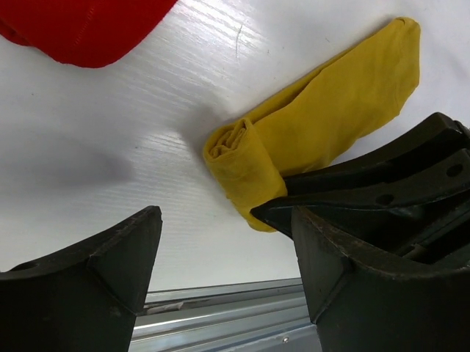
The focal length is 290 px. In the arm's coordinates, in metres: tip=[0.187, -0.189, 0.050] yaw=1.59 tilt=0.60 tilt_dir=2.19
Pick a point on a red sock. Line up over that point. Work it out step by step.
Red sock: pixel (85, 33)
Going straight down, the gripper lands at: (192, 173)
Offset right in the image ≈ -0.042 m
Offset up in the image ≈ 0.083 m
Image right, in the arm's axes = (cos(yaw), sin(yaw)) = (cos(1.59), sin(1.59)) = (-0.019, 1.000)
Image up, in the arm's axes = (-sin(yaw), cos(yaw)) = (-1.000, -0.019)
Move = offset right × image right + offset up × image up = -0.042 × (-0.019, 1.000) + 0.083 × (-1.000, -0.019) = (-0.082, -0.044) m
New position = tip + move = (0.187, -0.189) + (-0.082, -0.044) = (0.105, -0.233) m
Length of the move = √((-0.082)² + (-0.044)²) = 0.093 m
Already lined up (within 0.02 m)? 0.093 ≥ 0.02, so no
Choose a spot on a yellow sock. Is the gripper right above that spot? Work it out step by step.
Yellow sock: pixel (309, 122)
Going straight down, the gripper lands at: (192, 173)
Offset right in the image ≈ 0.084 m
Offset up in the image ≈ 0.021 m
Image right, in the arm's axes = (cos(yaw), sin(yaw)) = (cos(1.59), sin(1.59)) = (-0.019, 1.000)
Image up, in the arm's axes = (-sin(yaw), cos(yaw)) = (-1.000, -0.019)
Move = offset right × image right + offset up × image up = 0.084 × (-0.019, 1.000) + 0.021 × (-1.000, -0.019) = (-0.023, 0.084) m
New position = tip + move = (0.187, -0.189) + (-0.023, 0.084) = (0.164, -0.105) m
Length of the move = √((-0.023)² + 0.084²) = 0.087 m
Lined up (within 0.02 m)? 0.087 ≥ 0.02, so no
